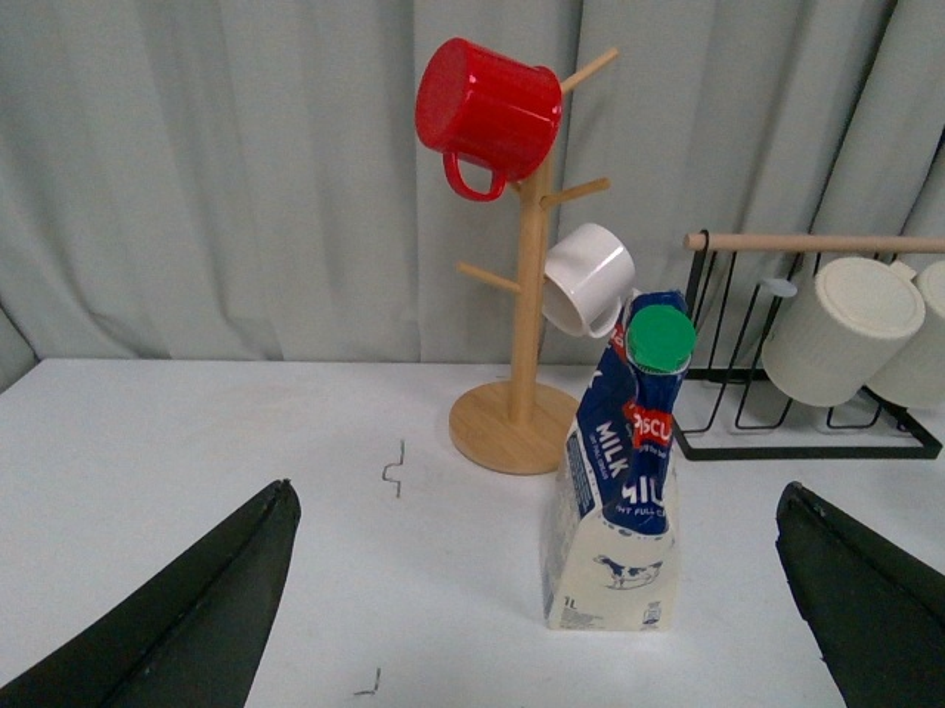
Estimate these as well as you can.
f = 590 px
1. How far are the tips of the gripper jaws from the green cap at pixel column 660, row 338? (Unit: inches)
7.4 in.
2. Compute the distance between the fingertips and the cup at pixel column 488, row 111. (Unit: inches)
11.8 in.
